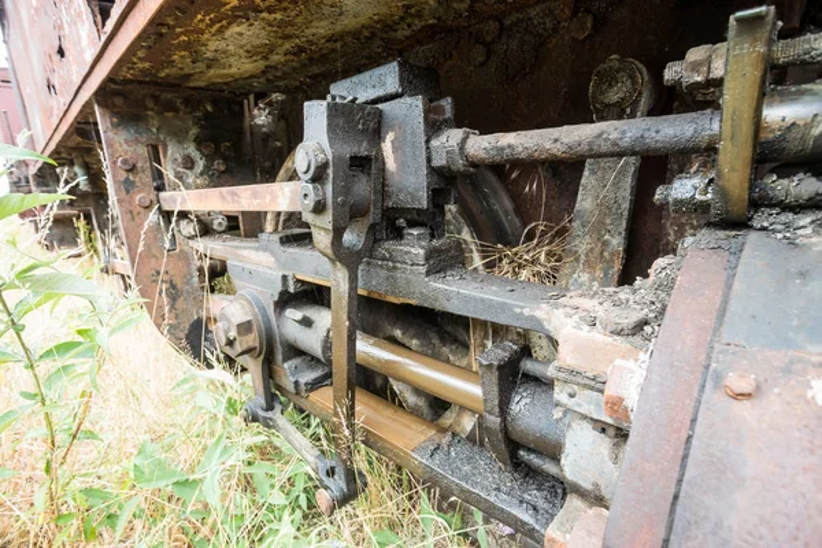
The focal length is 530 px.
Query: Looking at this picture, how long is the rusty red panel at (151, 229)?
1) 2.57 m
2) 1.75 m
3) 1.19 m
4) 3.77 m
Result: 3
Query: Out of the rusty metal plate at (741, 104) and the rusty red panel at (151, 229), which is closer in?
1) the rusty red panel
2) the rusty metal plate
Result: 2
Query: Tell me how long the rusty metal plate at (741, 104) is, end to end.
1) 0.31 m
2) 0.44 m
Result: 1
